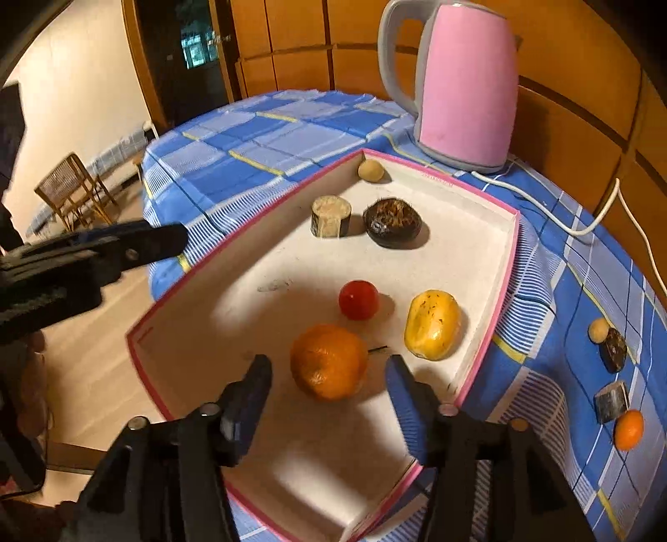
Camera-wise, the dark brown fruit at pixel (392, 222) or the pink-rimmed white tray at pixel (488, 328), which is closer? the pink-rimmed white tray
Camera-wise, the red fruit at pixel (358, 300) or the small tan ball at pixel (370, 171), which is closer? the red fruit
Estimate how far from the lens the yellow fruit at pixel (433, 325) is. approximately 13.8 cm
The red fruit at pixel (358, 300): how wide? approximately 2.5 cm
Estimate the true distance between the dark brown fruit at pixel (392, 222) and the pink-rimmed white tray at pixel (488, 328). approximately 10.7 cm
